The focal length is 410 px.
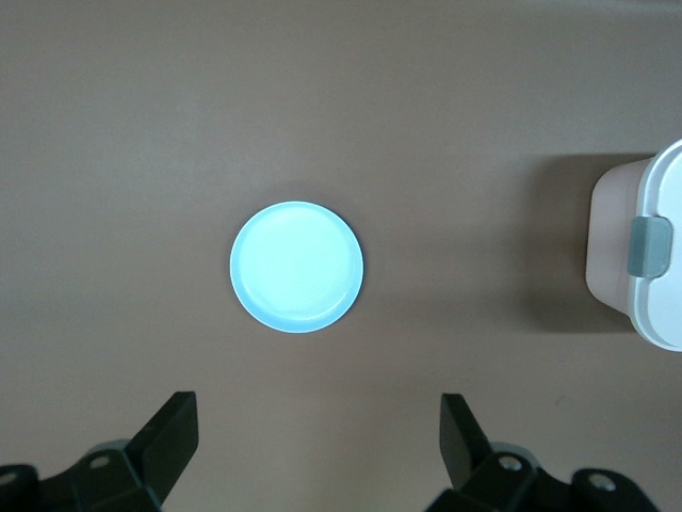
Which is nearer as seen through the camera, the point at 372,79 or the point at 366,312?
the point at 372,79

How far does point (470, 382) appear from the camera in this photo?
62.1cm

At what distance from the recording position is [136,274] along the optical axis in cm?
59.2

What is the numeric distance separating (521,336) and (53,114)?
73.1cm

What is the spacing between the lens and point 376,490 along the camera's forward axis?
64.5cm

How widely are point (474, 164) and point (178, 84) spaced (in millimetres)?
419

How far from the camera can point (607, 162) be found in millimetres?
574

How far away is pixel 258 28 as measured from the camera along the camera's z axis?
545 mm

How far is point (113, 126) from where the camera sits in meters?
0.56

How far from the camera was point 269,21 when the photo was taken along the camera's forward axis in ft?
1.78

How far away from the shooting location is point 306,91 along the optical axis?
55.7cm

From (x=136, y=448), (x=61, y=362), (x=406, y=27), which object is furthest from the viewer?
(x=61, y=362)

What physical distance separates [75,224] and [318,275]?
35.2cm

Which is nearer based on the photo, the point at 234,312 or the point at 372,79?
the point at 372,79

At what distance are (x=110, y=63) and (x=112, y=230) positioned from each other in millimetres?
225

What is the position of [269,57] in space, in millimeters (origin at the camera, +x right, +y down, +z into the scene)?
(-101, -273, 550)

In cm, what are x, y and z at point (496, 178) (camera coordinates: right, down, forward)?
(21.2, -11.5, 57.7)

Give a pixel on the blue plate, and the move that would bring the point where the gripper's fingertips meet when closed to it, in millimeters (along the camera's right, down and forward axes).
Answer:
(296,268), offset (-57, -51, 425)
